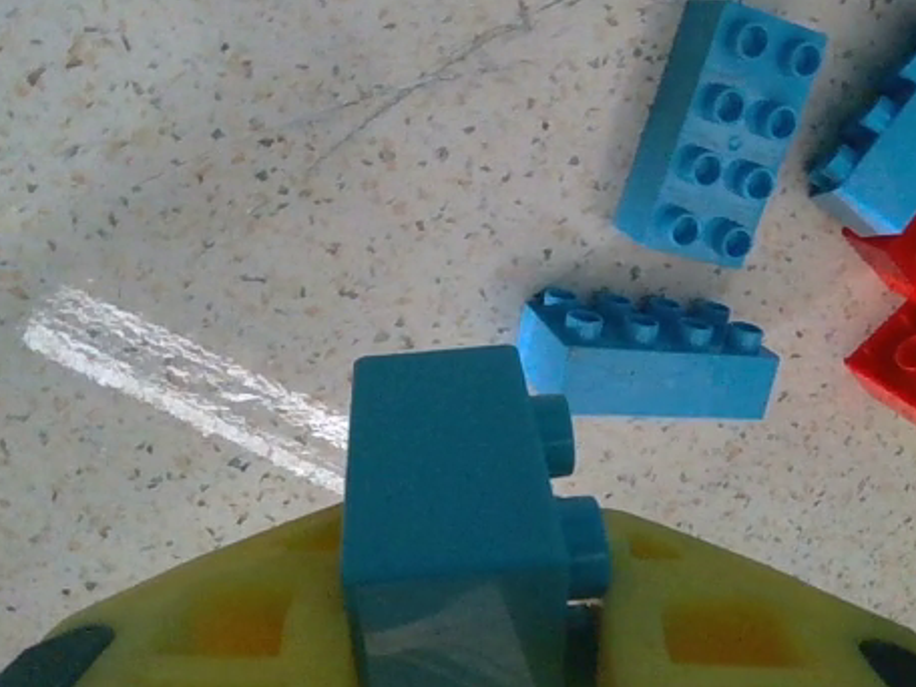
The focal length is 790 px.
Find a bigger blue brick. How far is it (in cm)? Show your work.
Pixel: (469, 561)
Edge pixels: (342, 546), (607, 546)
Apparent span = 607 − 342 = 265 px
Physical span ≈ 2.5 cm
Distance from the camera = focal length × physical span ÷ apparent span = 790 × 2.5 ÷ 265 = 7.5 cm
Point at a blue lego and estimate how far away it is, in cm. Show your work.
Pixel: (742, 65)
Edge pixels: (673, 251), (762, 12)
Apparent span = √((762 − 673)² + (251 − 12)²) = 255 px
Physical span ≈ 6.1 cm
Distance from the camera = focal length × physical span ÷ apparent span = 790 × 6.1 ÷ 255 = 18.9 cm
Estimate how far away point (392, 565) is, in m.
0.07
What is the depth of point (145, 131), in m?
0.18
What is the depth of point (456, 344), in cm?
22.1
